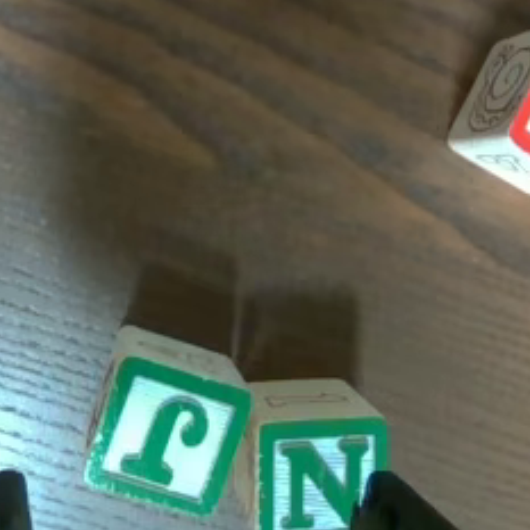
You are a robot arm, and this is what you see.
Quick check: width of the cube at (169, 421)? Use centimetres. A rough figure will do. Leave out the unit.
3
